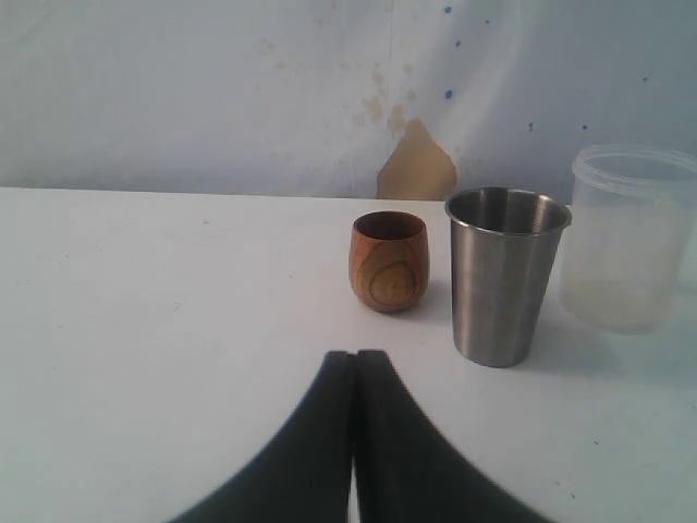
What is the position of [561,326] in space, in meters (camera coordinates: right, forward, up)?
(0.189, 0.477, -0.079)

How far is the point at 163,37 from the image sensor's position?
2.372 feet

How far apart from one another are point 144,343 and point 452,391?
0.849ft

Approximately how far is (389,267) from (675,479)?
243mm

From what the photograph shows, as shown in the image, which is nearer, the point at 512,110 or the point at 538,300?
the point at 538,300

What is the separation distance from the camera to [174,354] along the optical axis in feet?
1.46

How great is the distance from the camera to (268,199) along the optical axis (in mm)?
770

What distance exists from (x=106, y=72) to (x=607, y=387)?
0.72m

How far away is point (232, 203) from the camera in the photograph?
0.76 metres

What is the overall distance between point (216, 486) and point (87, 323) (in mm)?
235

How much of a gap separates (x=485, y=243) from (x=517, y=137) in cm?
40.8

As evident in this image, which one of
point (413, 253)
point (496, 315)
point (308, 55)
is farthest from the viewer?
point (308, 55)

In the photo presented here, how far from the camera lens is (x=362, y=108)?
734 millimetres

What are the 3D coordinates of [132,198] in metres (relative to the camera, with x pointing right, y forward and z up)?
(-0.309, 0.776, 0.055)

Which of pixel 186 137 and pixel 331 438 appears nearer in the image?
pixel 331 438

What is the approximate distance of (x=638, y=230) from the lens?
421mm

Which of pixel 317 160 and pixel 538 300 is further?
pixel 317 160

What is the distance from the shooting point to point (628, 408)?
38.5 centimetres

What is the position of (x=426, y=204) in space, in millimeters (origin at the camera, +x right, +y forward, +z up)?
(111, 754, 47)

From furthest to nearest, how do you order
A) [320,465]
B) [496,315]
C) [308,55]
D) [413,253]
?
[308,55]
[413,253]
[496,315]
[320,465]

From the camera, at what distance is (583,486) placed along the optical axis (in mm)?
325

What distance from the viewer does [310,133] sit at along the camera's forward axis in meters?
0.76

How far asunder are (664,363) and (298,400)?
0.29 meters
